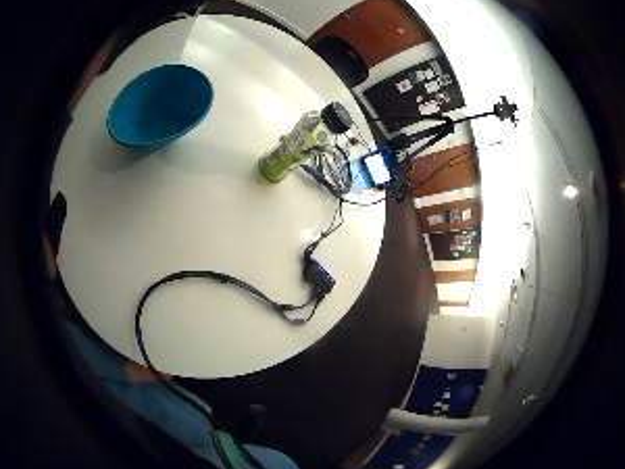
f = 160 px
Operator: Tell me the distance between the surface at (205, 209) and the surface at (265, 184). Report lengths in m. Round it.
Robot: 0.12 metres
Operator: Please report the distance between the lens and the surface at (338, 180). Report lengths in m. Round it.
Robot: 0.44 metres
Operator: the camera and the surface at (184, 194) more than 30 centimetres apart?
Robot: no
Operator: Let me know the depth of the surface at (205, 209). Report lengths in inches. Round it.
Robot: 9 inches
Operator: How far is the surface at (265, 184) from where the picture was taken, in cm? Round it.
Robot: 30 centimetres
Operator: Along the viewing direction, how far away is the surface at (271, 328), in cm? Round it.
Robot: 27 centimetres
